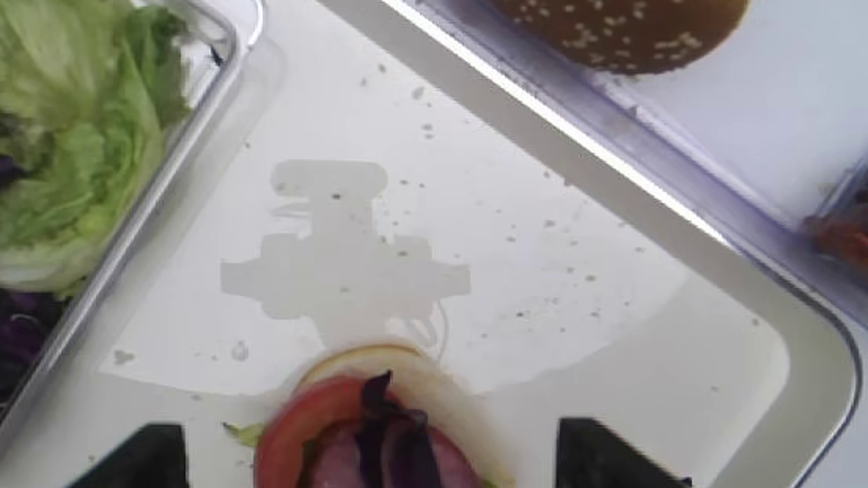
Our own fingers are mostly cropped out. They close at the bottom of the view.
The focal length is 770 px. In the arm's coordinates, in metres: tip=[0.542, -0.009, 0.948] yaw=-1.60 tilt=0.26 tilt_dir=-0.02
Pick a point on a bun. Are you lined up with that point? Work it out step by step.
Bun: at (625, 14)
Where the gripper would land: (365, 325)
Gap right in the image ≈ 0.064 m
Gap up in the image ≈ 0.089 m
Image right, in the arm's axes = (cos(yaw), sin(yaw)) = (cos(-1.60), sin(-1.60)) = (-0.029, -1.000)
Image up, in the arm's axes = (-sin(yaw), cos(yaw)) = (1.000, -0.029)
Move = gap right × image right + gap up × image up = 0.064 × (-0.029, -1.000) + 0.089 × (1.000, -0.029) = (0.087, -0.067) m
Goal = tip + move = (0.542, -0.009) + (0.087, -0.067) = (0.629, -0.076) m
Length of the move = √(0.087² + (-0.067)²) = 0.110 m
Lined up (within 0.02 m)? 0.110 ≥ 0.02, so no
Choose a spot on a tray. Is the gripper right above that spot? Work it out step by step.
Tray: at (224, 11)
Where the gripper would land: (365, 325)
Gap right in the image ≈ -0.039 m
Gap up in the image ≈ 0.094 m
Image right, in the arm's axes = (cos(yaw), sin(yaw)) = (cos(-1.60), sin(-1.60)) = (-0.029, -1.000)
Image up, in the arm's axes = (-sin(yaw), cos(yaw)) = (1.000, -0.029)
Move = gap right × image right + gap up × image up = -0.039 × (-0.029, -1.000) + 0.094 × (1.000, -0.029) = (0.095, 0.036) m
Goal = tip + move = (0.542, -0.009) + (0.095, 0.036) = (0.637, 0.027) m
Length of the move = √(0.095² + 0.036²) = 0.102 m
Lined up (within 0.02 m)? 0.102 ≥ 0.02, so no
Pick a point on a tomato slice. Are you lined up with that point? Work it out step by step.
Tomato slice: at (331, 400)
Where the gripper would land: (365, 325)
Gap right in the image ≈ -0.011 m
Gap up in the image ≈ -0.020 m
Image right, in the arm's axes = (cos(yaw), sin(yaw)) = (cos(-1.60), sin(-1.60)) = (-0.029, -1.000)
Image up, in the arm's axes = (-sin(yaw), cos(yaw)) = (1.000, -0.029)
Move = gap right × image right + gap up × image up = -0.011 × (-0.029, -1.000) + (-0.020) × (1.000, -0.029) = (-0.020, 0.012) m
Goal = tip + move = (0.542, -0.009) + (-0.020, 0.012) = (0.522, 0.003) m
Length of the move = √((-0.020)² + 0.012²) = 0.023 m
Lined up (within 0.02 m)? 0.023 ≥ 0.02, so no
